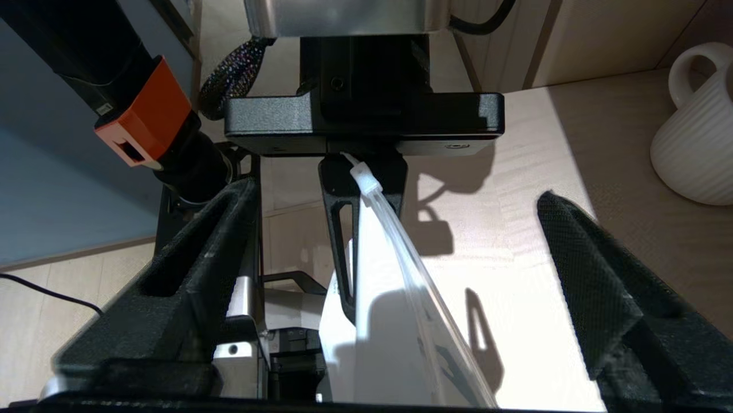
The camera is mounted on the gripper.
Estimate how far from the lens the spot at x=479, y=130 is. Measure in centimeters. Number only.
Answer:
13.7
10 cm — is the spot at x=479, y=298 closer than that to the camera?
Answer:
no
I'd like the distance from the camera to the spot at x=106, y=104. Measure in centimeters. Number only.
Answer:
34.5
